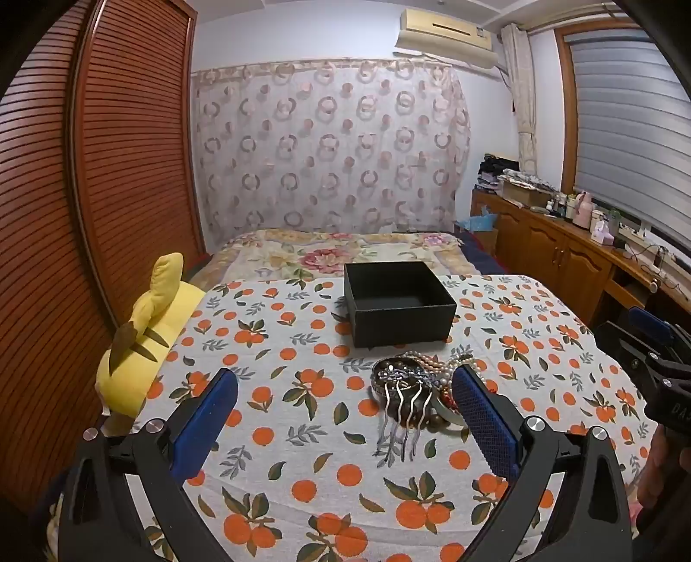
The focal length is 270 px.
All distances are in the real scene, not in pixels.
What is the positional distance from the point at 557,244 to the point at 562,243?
4.6 centimetres

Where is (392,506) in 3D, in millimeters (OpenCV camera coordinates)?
(38, 170, 161)

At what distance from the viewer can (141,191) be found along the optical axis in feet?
2.278

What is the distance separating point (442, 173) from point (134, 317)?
2.289m

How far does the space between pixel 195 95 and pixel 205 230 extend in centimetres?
125.3

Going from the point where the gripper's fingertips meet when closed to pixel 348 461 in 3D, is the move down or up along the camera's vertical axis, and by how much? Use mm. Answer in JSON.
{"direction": "down", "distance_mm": 111}

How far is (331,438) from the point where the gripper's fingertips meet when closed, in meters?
0.134

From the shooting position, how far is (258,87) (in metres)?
1.556

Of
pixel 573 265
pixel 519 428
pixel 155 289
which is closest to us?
pixel 519 428

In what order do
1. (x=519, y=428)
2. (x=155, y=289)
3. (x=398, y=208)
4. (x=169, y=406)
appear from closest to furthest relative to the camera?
1. (x=519, y=428)
2. (x=169, y=406)
3. (x=155, y=289)
4. (x=398, y=208)

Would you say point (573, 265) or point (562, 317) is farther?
point (573, 265)

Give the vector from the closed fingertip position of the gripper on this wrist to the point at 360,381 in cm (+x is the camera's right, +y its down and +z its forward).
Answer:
(1.7, 6.1, 15.0)

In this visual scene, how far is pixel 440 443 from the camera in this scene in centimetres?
21.0

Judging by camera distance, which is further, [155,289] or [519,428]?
[155,289]

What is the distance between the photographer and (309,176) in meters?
1.984

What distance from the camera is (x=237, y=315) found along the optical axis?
38.4 centimetres

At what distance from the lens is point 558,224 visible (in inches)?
47.25

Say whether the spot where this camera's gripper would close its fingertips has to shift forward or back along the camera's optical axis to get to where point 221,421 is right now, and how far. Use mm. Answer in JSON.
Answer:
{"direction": "back", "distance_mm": 42}

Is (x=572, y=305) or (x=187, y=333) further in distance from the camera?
(x=572, y=305)

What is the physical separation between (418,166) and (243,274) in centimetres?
170.7

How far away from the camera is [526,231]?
148.1 cm

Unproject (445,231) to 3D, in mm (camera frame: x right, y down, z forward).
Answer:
(908, -572, 2235)

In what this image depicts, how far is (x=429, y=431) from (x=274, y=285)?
351 mm

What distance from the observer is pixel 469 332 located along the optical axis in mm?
349

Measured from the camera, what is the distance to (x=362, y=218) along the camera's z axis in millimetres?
2198

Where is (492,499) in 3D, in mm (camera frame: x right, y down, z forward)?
(127, 176, 150)

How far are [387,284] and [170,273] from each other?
0.475m
